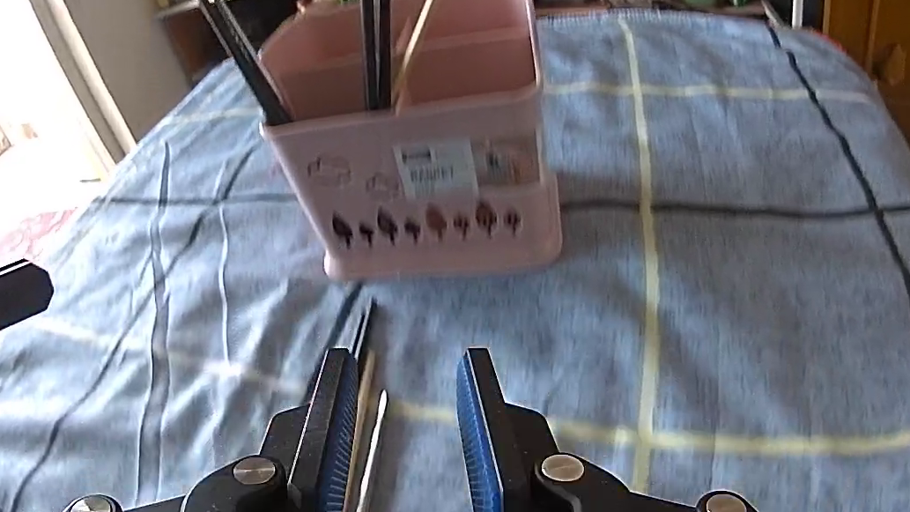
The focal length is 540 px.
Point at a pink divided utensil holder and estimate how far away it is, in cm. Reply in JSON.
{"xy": [442, 185], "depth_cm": 28.1}
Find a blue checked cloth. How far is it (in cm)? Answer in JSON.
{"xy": [760, 316], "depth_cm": 22.7}
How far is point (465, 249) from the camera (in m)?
0.309
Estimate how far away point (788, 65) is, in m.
0.389
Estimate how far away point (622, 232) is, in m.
0.301
